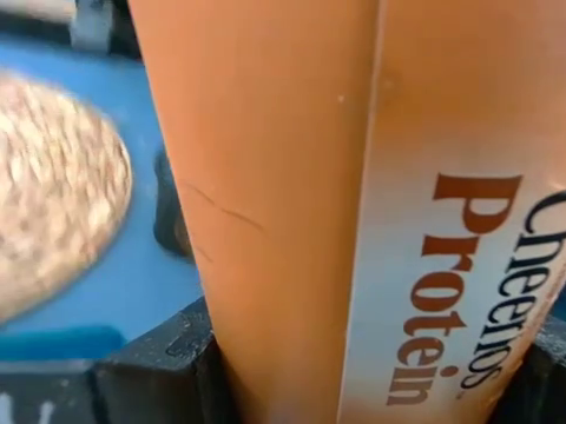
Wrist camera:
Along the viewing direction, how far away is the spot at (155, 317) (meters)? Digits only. 0.362
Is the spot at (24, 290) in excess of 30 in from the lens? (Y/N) N
